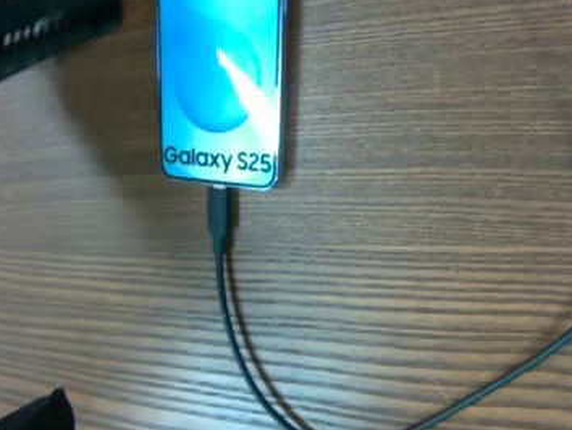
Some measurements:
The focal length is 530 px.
To aim the arm at the turquoise-screened phone seen at x=222, y=55, jog it 4.9 centimetres left and 4.4 centimetres up.
The turquoise-screened phone seen at x=222, y=55 lies ahead of the gripper tips, along the gripper axis, by 18.6 centimetres.
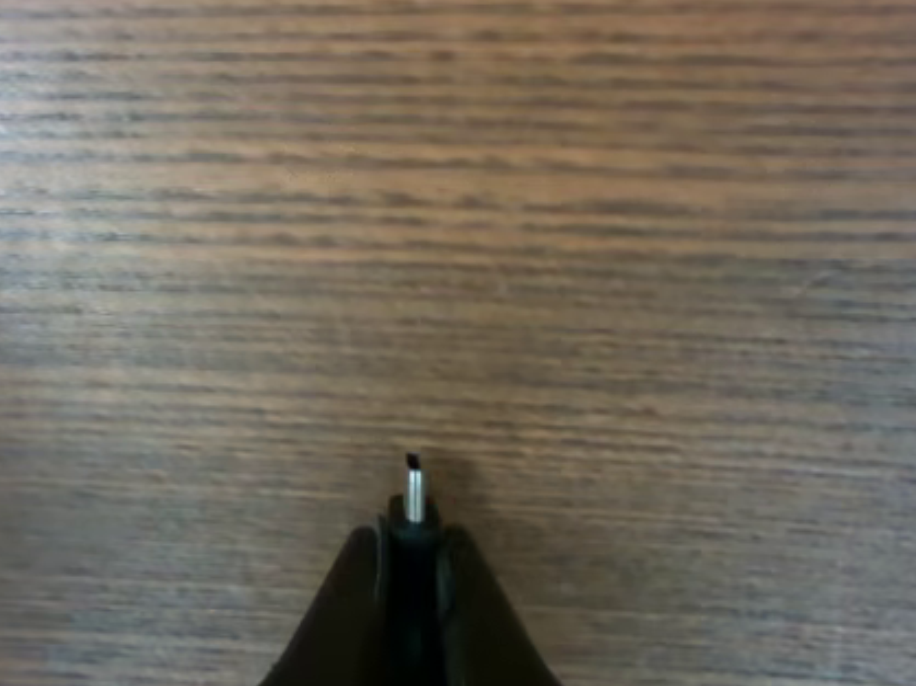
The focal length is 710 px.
To aim the arm at the charger seen at x=410, y=498, jog it 0.0 centimetres left and 0.9 centimetres up.
